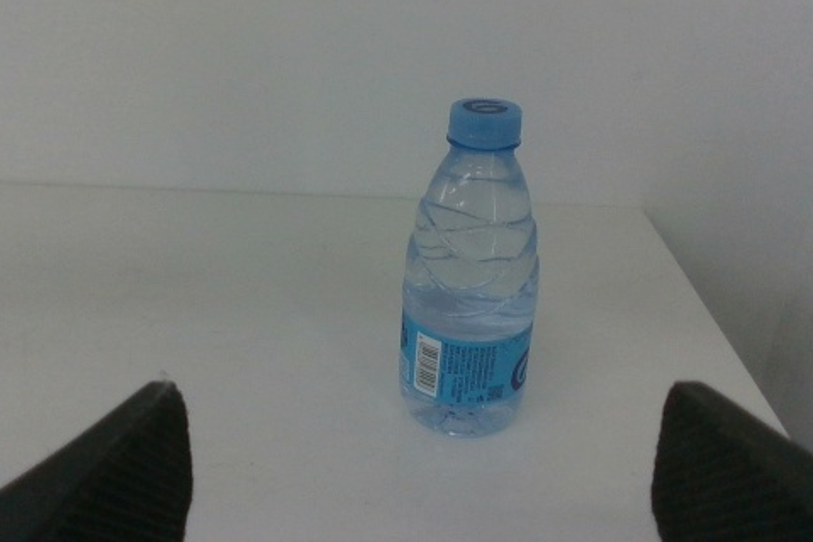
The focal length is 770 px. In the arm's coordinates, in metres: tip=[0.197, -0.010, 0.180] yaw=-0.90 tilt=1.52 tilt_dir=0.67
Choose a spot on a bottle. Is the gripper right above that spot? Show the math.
Bottle: pixel (472, 277)
Spot straight below the gripper: below the image
Error right in the image ~ 0.037 m
Error up in the image ~ 0.218 m
Image right, in the arm's axes = (cos(yaw), sin(yaw)) = (cos(-0.90), sin(-0.90)) = (0.622, -0.783)
Image up, in the arm's axes = (-sin(yaw), cos(yaw)) = (0.783, 0.622)
Move = error right * image right + error up * image up = 0.037 * (0.622, -0.783) + 0.218 * (0.783, 0.622) = (0.194, 0.107) m
Goal = tip + move = (0.197, -0.010) + (0.194, 0.107) = (0.391, 0.097) m
Distance to move = sqrt(0.194**2 + 0.107**2) = 0.222 m
Lined up (within 0.02 m)? 0.222 >= 0.02, so no
